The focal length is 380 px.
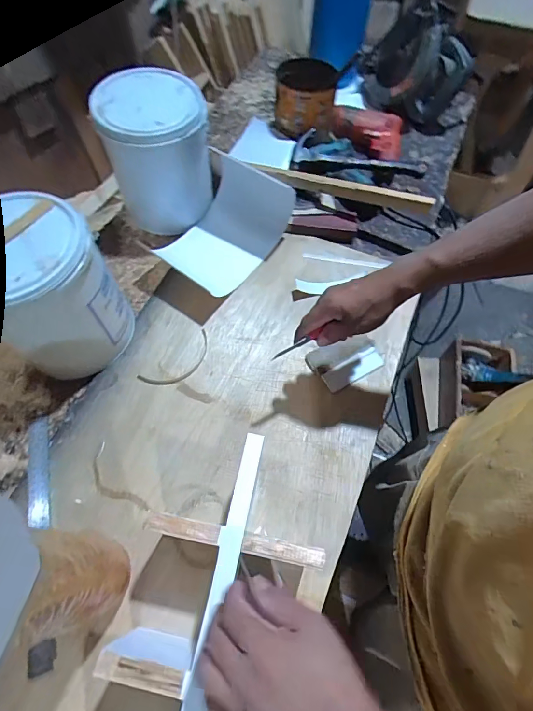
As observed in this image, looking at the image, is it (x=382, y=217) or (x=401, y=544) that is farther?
(x=382, y=217)

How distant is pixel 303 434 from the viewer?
1.803 feet

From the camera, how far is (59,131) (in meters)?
1.062

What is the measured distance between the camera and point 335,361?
59.6 cm

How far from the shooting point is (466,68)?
830mm

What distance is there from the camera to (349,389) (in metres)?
0.587

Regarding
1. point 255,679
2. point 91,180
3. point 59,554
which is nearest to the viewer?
point 255,679

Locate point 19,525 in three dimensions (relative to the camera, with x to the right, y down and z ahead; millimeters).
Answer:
(-130, 89, 197)

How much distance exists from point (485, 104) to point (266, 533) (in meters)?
1.238

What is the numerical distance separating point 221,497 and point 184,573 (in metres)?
0.099

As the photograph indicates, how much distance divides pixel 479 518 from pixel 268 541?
7.70 inches

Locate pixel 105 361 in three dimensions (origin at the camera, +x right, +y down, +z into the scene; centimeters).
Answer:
(-24.4, 0.8, 57.1)

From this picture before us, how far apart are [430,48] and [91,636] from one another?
1127 millimetres

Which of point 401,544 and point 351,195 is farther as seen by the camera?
point 351,195

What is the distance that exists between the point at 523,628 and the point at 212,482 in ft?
1.230

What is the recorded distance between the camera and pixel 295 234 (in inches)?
28.92

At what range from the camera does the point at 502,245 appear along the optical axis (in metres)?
0.363

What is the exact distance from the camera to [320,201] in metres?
0.761

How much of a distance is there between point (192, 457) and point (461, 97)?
1.032m

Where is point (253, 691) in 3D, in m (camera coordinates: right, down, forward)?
(-0.009, 0.221, 0.247)

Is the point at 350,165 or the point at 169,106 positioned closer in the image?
the point at 169,106

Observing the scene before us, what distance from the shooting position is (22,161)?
104.8cm

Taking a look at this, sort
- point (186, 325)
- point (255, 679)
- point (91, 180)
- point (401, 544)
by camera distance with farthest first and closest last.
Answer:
point (91, 180) → point (186, 325) → point (401, 544) → point (255, 679)
